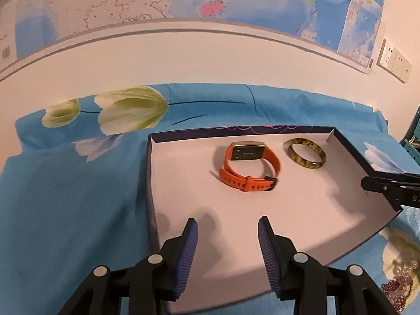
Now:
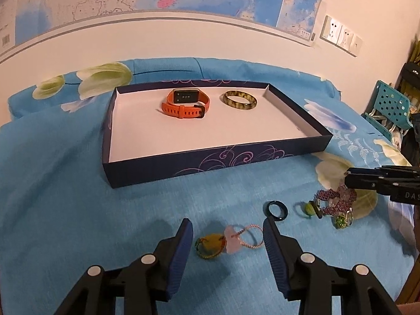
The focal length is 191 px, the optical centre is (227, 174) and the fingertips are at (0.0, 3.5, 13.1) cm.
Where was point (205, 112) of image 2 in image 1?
[276, 184]
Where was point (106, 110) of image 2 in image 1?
[138, 168]
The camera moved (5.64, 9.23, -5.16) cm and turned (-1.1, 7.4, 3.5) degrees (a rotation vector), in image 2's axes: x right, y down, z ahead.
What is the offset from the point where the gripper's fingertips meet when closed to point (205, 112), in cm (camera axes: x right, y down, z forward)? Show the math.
Same point in image 1: (276, 184)
Lens distortion: small
Corrected for the turn = (276, 184) rotated by (1.1, -7.4, -3.5) degrees = (251, 178)
Disparity in y = 178 - 112 = 66 px
Pixels from centre = 178 - 174 = 4 px
Depth = (focal length · move down - pixels from centre · move ahead) / disparity = (191 · 9.23 - 4 · (-5.16)) / 66 = (1762.93 - (-20.64)) / 66 = 1783.57 / 66 = 27.0 cm
Right of the camera ≈ -3.2 cm
Down from the camera ≈ -9.1 cm
From the fingertips = (right, down, depth) - fingertips = (-3.2, -9.1, 27.0) - (0.0, 3.5, 13.1) = (-3.2, -12.6, 13.9) cm
If I closed now, would that point be between the fingertips? no
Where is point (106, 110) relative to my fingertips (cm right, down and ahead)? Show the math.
Same point in image 1: (138, 168)
Lens distortion: too large to triangulate
Depth by eye ≈ 23.6 cm
Right of the camera ≈ -18.4 cm
Down from the camera ≈ -9.7 cm
From the fingertips = (right, down, depth) - fingertips = (-18.4, -9.7, 23.6) - (0.0, 3.5, 13.1) = (-18.4, -13.2, 10.5) cm
If I closed now, would that point be between the fingertips? no
